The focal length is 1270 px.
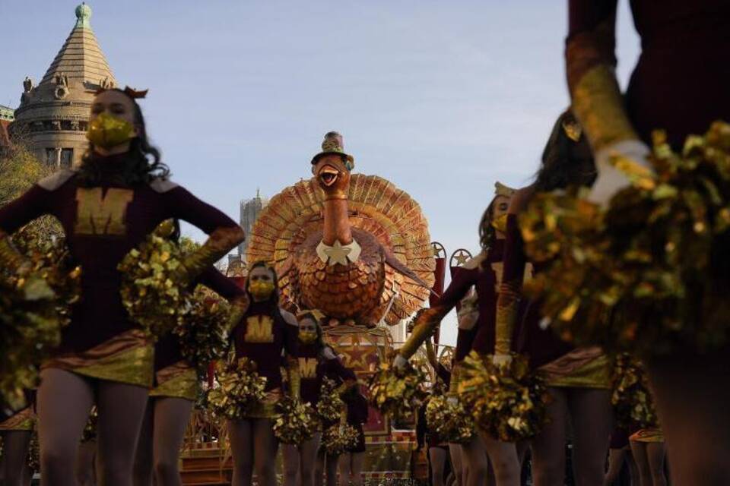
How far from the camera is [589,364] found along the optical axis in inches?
246

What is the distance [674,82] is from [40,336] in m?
1.91

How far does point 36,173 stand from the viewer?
3597 cm

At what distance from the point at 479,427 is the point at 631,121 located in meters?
2.27

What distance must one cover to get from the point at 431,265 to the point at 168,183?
70.6 feet

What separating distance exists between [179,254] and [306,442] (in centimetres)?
842

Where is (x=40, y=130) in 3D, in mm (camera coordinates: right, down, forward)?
(-12785, -4451, 49875)

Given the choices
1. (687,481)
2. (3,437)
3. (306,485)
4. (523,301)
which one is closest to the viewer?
(687,481)

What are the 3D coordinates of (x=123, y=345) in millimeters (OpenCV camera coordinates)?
(-1138, 486, 5965)

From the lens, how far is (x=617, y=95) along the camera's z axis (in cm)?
331

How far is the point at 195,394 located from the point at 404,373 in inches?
53.9

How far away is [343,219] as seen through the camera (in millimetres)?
24688

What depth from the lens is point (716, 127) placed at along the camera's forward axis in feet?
8.97

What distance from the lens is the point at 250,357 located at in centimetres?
1143

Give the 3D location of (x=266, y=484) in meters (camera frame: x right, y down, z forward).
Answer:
(-0.81, 1.99, 10.40)

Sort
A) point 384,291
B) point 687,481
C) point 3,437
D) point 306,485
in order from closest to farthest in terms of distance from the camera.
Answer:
1. point 687,481
2. point 3,437
3. point 306,485
4. point 384,291

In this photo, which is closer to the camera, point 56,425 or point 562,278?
point 562,278

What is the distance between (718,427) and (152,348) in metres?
3.47

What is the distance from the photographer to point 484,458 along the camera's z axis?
11414 millimetres

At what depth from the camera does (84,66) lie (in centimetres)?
5238

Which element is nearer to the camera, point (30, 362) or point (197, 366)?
point (30, 362)

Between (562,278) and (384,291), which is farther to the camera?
(384,291)

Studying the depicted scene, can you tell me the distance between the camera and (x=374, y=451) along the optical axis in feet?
76.8
